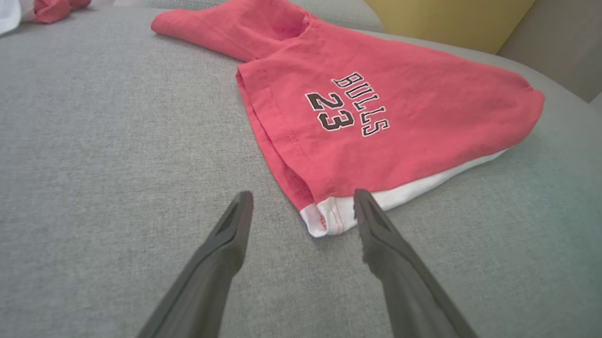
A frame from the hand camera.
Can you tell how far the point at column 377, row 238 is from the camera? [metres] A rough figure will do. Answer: 0.08 m
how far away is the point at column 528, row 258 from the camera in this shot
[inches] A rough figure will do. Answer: 7 in
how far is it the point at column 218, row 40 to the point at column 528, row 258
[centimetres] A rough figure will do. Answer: 30 cm
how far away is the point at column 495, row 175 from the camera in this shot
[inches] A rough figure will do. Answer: 8 in
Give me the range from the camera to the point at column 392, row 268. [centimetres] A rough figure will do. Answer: 7 cm
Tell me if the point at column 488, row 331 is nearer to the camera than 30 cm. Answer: yes
